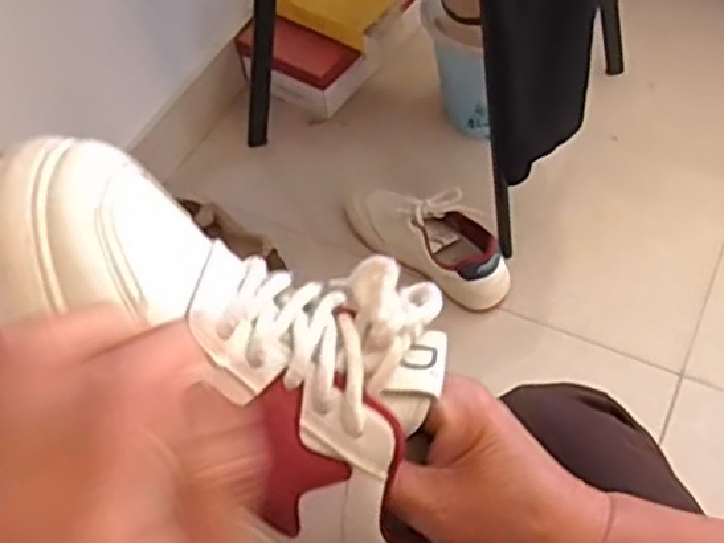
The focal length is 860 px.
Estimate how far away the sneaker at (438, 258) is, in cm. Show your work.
Edges: (353, 194), (508, 293)
Real size parallel to the image plane: about 24.6 cm
Size in the image = sqrt((508 - 353)^2 + (293 - 194)^2) = 184 px
Distance = focal length * real size / size in the image = 860 * 24.6 / 184 = 115.0 cm
